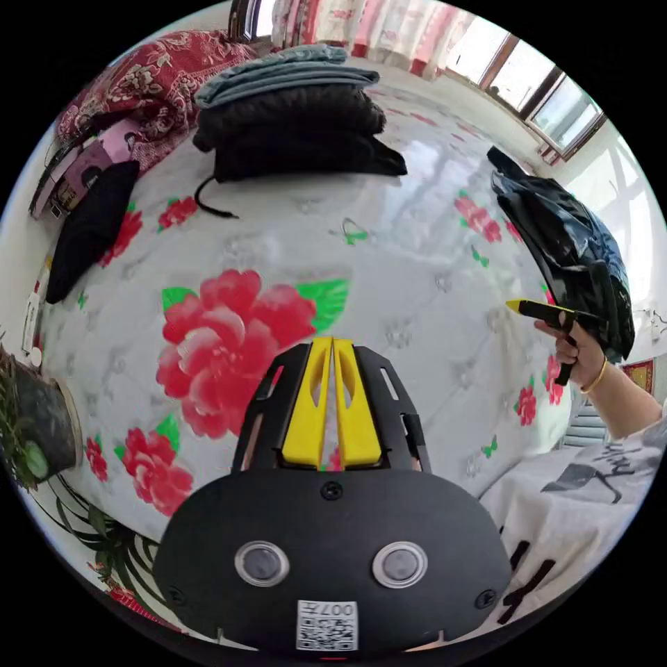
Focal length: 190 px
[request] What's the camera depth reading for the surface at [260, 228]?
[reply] 9.7 in
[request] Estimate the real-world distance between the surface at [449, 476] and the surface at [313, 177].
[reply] 21.4 in
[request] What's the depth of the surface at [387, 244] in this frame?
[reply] 10.6 in
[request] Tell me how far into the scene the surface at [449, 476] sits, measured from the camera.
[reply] 8.3 in
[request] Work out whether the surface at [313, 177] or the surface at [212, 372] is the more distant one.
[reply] the surface at [313, 177]
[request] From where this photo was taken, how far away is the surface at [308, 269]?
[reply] 9.5 in
